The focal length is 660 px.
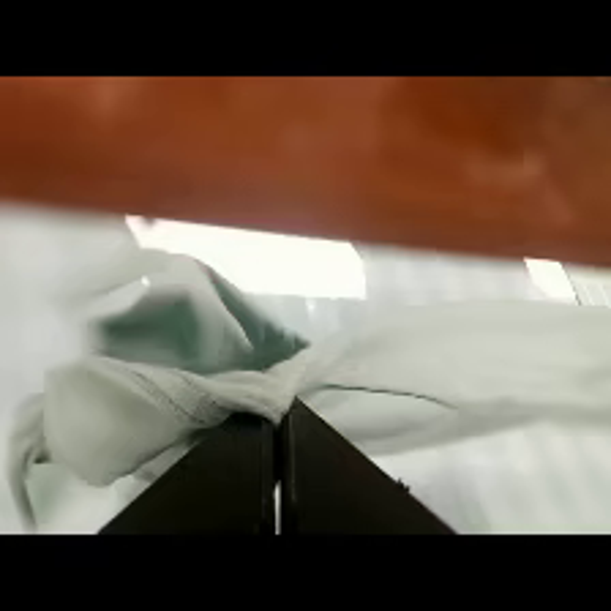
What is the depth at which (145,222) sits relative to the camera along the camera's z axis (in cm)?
63.3

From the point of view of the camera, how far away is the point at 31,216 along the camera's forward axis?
579mm

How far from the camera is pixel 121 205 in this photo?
63.1 centimetres

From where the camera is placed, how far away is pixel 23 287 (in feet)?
1.791

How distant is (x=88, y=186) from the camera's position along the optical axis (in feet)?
1.984

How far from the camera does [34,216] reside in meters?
0.580

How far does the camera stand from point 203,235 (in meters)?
0.655

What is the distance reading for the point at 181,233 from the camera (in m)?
0.645

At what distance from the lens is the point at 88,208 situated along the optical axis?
0.615 metres
